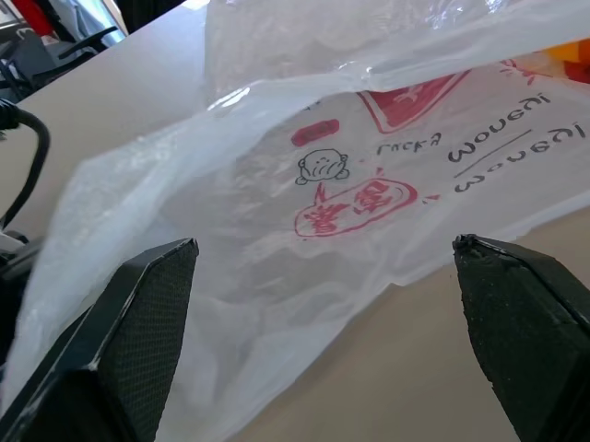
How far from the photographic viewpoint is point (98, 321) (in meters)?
0.061

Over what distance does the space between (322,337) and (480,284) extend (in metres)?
0.076

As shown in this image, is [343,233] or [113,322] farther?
[343,233]

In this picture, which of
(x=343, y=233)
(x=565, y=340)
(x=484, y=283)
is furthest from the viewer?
(x=343, y=233)

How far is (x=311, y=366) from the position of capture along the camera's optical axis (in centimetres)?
14.1

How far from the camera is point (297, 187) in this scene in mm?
205

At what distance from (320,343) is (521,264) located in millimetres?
90

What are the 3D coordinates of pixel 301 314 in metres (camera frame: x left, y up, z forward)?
(-0.005, -0.041, 0.158)

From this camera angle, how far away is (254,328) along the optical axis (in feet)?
0.529

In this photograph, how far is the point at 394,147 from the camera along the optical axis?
20.0 cm

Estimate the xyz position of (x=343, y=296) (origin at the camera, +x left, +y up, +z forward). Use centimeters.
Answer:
(-2.3, -3.3, 15.6)

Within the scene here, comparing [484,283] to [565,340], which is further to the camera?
[484,283]

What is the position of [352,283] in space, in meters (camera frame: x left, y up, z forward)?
(-0.027, -0.027, 0.159)

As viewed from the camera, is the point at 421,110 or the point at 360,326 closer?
the point at 360,326

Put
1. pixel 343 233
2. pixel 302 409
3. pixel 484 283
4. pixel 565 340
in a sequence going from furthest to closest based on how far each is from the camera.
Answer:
pixel 343 233, pixel 302 409, pixel 484 283, pixel 565 340

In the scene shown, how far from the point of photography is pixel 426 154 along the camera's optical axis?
19.1 cm

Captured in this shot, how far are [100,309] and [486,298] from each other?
81 millimetres

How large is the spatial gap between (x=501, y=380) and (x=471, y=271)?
26 millimetres

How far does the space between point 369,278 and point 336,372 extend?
4.2 cm

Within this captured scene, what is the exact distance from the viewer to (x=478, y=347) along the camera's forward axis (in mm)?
84

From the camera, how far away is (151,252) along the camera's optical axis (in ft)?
0.276

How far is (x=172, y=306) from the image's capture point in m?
0.083

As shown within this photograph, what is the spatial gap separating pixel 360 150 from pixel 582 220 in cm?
10.6
